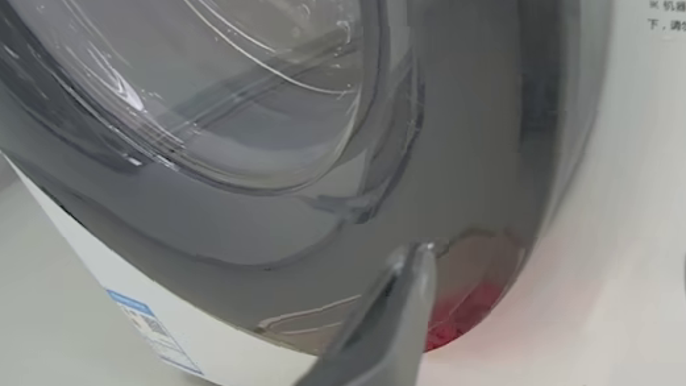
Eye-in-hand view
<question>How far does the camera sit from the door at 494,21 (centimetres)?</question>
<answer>It's roughly 19 centimetres from the lens.</answer>
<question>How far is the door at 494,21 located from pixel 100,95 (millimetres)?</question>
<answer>Approximately 329 millimetres.</answer>
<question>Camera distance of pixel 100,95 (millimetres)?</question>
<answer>Around 456 millimetres.</answer>
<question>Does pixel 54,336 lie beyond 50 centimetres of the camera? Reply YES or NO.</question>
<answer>YES</answer>
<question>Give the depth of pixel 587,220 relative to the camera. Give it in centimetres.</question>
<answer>It's roughly 25 centimetres from the lens.</answer>
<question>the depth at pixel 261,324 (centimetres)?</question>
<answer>I'd estimate 41 centimetres.</answer>
